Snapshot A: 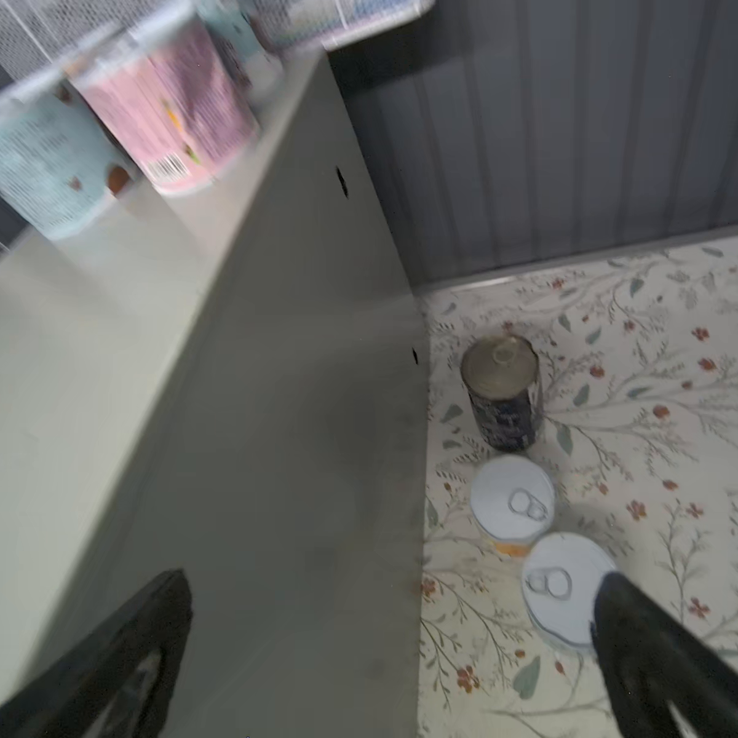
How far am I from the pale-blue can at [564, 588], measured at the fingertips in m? 0.285
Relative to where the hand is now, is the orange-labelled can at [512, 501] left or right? right
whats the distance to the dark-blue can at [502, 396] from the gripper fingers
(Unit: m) 0.307
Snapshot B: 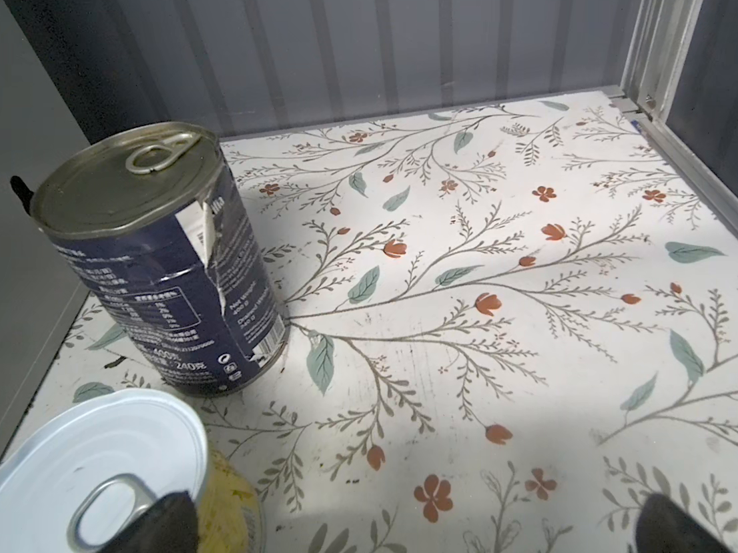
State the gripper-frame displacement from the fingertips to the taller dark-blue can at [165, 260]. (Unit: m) left: 0.095, then up: 0.009, then forward: 0.097
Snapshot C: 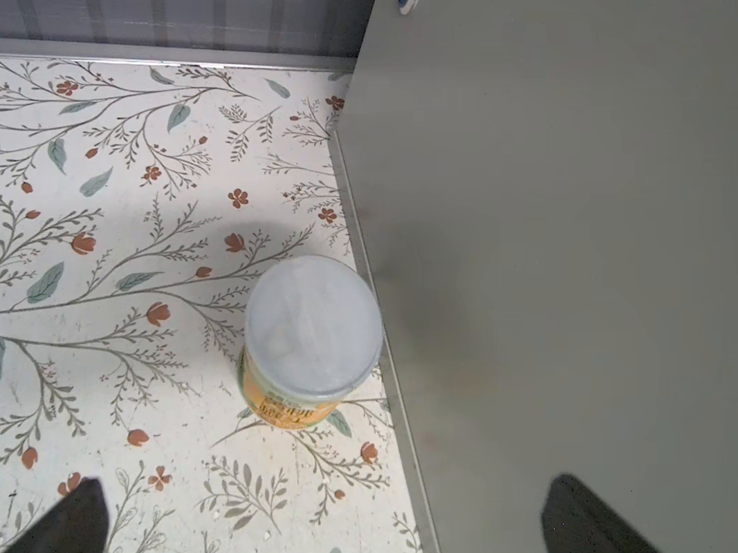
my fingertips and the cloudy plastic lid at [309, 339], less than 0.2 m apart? yes
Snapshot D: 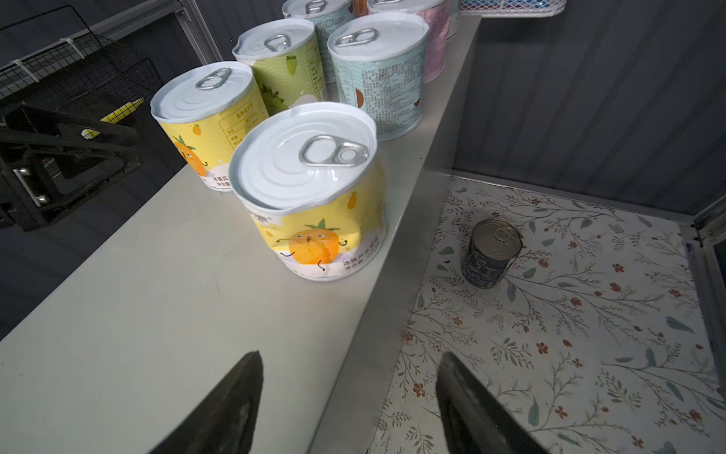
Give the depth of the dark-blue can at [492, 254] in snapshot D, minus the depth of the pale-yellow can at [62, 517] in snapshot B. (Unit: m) 0.259
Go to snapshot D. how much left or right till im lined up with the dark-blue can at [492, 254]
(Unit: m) right: 0.229
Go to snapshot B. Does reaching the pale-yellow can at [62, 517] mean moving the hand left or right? left
